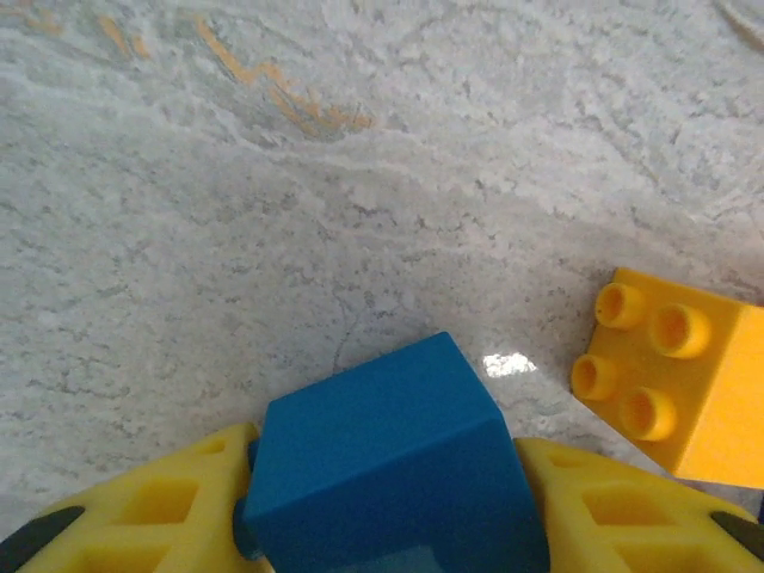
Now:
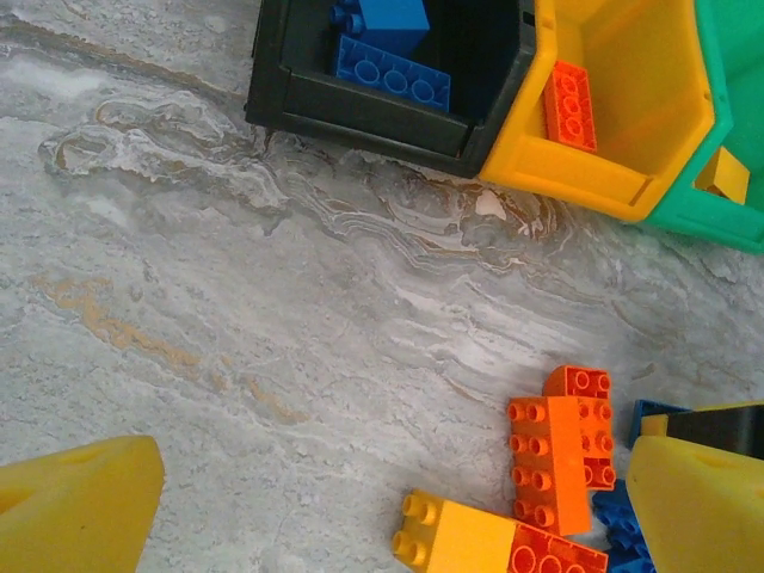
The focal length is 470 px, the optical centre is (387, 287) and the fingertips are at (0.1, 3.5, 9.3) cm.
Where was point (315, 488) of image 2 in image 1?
[404, 280]
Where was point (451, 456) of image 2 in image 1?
[705, 197]
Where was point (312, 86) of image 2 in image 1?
out of view
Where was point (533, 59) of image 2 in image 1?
out of view
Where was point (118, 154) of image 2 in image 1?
out of view
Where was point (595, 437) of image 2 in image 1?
out of view
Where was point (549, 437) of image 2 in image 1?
out of view
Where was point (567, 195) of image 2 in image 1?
out of view
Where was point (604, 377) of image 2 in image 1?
out of view
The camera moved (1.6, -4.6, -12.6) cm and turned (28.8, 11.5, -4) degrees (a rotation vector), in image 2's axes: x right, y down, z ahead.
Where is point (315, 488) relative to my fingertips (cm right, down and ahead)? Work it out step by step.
Match in image 1: (404, 280)
Lens distortion: small
Corrected for the turn = (404, 280) rotated by (-28.8, -11.5, 4) degrees = (294, 537)
Disparity in y = 537 - 488 = 49 px
Pixels from centre = 537 - 287 = 250 px
Depth = (focal length * move down - pixels from centre * move ahead) / disparity = (470 * (-4.6) - 250 * (-12.6)) / 49 = (-2162 - (-3150)) / 49 = 988 / 49 = 20.2 cm
Right of the camera = (x - centre x) * depth / focal length = (315 - 387) * 20.2 / 470 = -3.1 cm
Down from the camera = (y - centre y) * depth / focal length = (488 - 287) * 20.2 / 470 = 8.6 cm
From the fingertips = (right, down, depth) - fingertips = (-3.1, 8.6, 20.2) - (0.1, 3.5, 9.3) = (-3.2, 5.1, 10.9) cm
If I closed now, would that point be between the fingertips? no
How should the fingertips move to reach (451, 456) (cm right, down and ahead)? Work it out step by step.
Match in image 1: (705, 197)
Lens distortion: small
Corrected for the turn = (705, 197) rotated by (-28.8, -11.5, 4) degrees = (588, 455)
Disparity in x = 588 - 451 = 137 px
Pixels from centre = 588 - 387 = 201 px
Depth = (focal length * move right - pixels from centre * move ahead) / disparity = (470 * 1.6 - 201 * (-12.6)) / 137 = (752 - (-2532.6)) / 137 = 3284.6 / 137 = 24.0 cm
Right of the camera = (x - centre x) * depth / focal length = (451 - 387) * 24.0 / 470 = 3.3 cm
Down from the camera = (y - centre y) * depth / focal length = (456 - 287) * 24.0 / 470 = 8.6 cm
From the fingertips = (right, down, depth) - fingertips = (3.3, 8.6, 24.0) - (0.1, 3.5, 9.3) = (3.2, 5.1, 14.7) cm
If I closed now, would that point be between the fingertips? no
